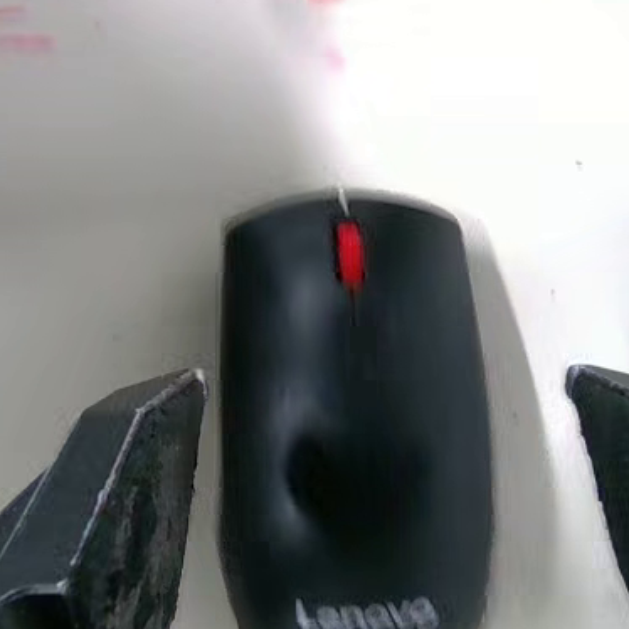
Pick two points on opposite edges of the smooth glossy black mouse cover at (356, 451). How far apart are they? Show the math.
True size ~ 5.9 cm
Opposite edges: (221, 451), (490, 451)
Size in the image = 490 - 221 = 269 px
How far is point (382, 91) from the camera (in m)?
0.19
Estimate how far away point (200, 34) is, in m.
0.19
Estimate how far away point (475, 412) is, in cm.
14.8
